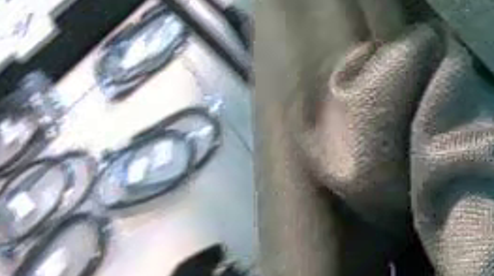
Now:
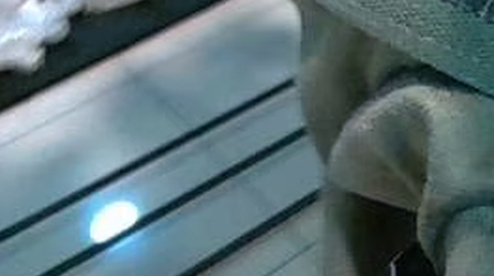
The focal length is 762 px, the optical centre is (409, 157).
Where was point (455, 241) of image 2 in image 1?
moved
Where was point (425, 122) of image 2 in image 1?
moved
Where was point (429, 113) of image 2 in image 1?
moved
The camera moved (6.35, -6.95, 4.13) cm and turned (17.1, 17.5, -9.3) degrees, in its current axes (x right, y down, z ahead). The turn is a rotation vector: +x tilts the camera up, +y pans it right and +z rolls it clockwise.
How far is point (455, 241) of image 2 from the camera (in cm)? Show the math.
Match in image 1: it moved, so can't triangulate
Depth ≈ 8.5 cm
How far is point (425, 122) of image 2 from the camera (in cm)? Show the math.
Match in image 1: it moved, so can't triangulate
Depth ≈ 9.2 cm
